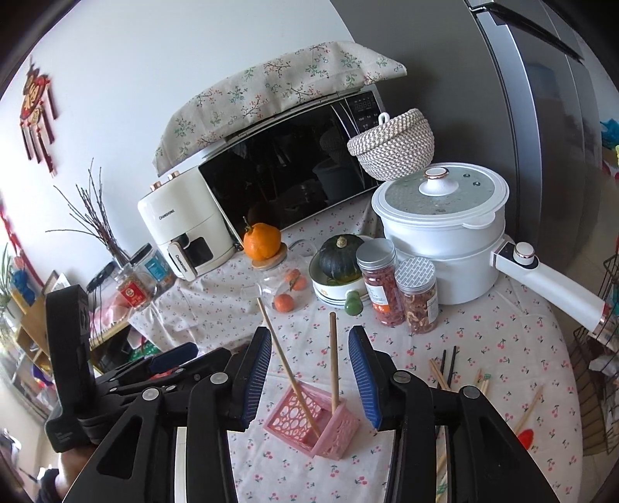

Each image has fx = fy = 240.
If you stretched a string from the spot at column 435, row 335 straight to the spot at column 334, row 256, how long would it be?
About 22.6 centimetres.
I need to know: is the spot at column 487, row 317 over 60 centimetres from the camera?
No.
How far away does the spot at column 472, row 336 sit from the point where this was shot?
About 30.1 centimetres.
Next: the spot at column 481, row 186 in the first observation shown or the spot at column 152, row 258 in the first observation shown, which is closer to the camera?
The spot at column 481, row 186 in the first observation shown.
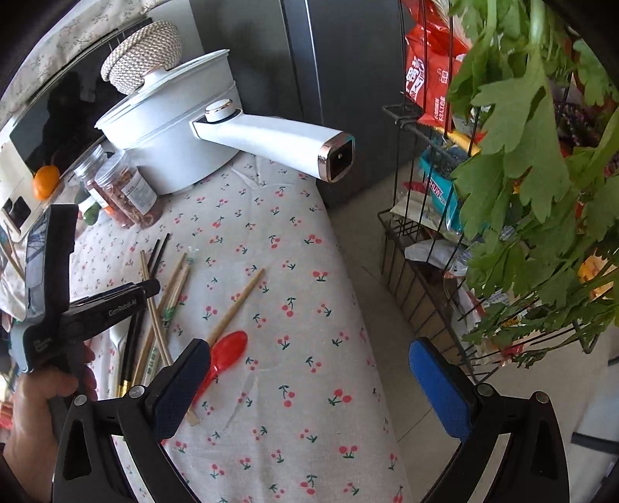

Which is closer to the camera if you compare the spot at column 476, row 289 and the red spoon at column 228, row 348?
The spot at column 476, row 289.
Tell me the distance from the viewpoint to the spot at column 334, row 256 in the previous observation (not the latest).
About 43.6 centimetres.
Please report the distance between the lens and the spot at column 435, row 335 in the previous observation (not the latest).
About 33.6 centimetres.
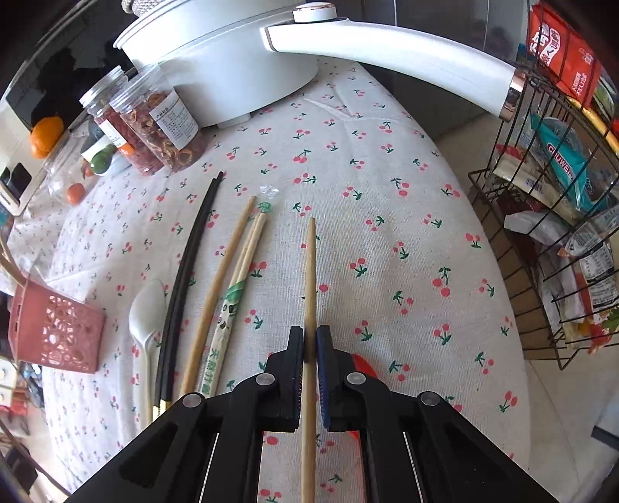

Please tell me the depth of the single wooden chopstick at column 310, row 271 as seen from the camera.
About 13.6 centimetres.
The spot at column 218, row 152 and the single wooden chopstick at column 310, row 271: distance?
About 17.4 centimetres.
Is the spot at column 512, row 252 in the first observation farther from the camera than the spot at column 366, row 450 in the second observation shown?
Yes.
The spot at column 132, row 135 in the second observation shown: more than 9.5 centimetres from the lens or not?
Yes.
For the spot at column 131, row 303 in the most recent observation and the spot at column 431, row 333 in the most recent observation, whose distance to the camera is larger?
The spot at column 131, row 303 in the most recent observation.
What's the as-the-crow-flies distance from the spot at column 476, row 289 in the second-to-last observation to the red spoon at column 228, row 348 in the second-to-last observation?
About 18.8 centimetres.
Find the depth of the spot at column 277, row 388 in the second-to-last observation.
About 17.3 centimetres.
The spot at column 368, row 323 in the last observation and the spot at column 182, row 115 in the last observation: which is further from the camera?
The spot at column 182, row 115 in the last observation.
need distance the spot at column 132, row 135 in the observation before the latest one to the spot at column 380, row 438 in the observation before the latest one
About 41.5 centimetres.
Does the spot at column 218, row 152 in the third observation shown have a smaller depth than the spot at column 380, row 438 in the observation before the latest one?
No.
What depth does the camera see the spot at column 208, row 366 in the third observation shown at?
About 13.2 centimetres.
